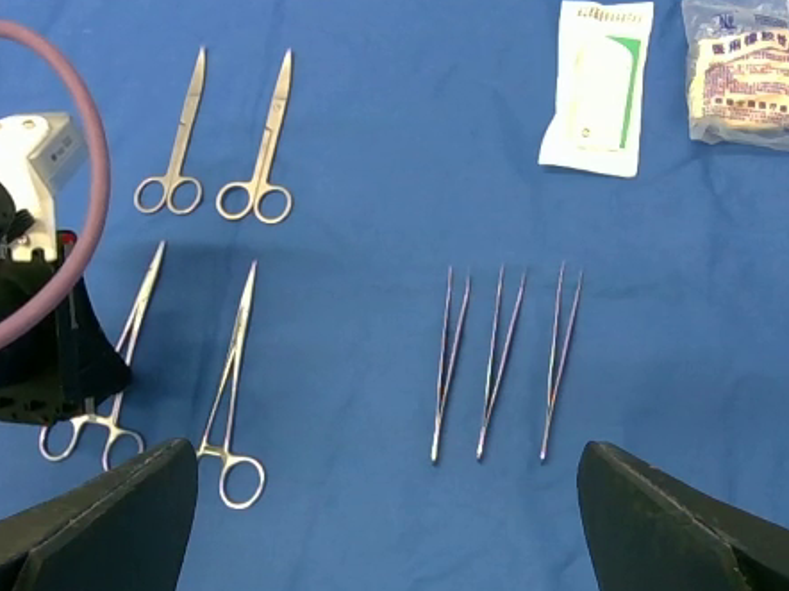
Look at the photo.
To grasp the white packet at (602, 38), the gripper must open about 5.3 cm.
